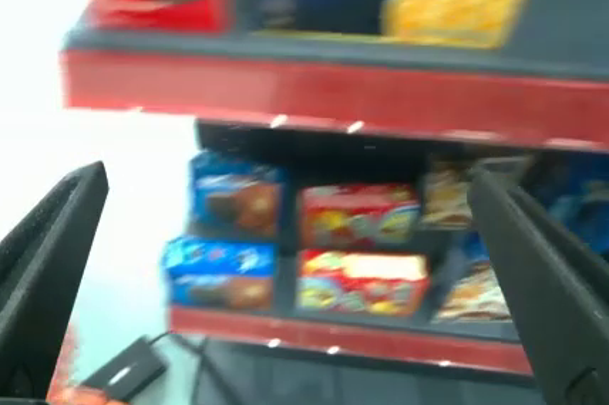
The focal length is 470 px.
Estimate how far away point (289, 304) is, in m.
0.618
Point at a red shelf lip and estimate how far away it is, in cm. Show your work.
Pixel: (504, 110)
Edges: (382, 133), (387, 68)
Size in the image = √((387 - 382)² + (133 - 68)²) = 65 px
Real size ≈ 4.2 cm
Depth = focal length × real size / size in the image = 470 × 4.2 / 65 = 30.4 cm
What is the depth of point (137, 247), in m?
1.247
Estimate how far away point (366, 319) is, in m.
0.605
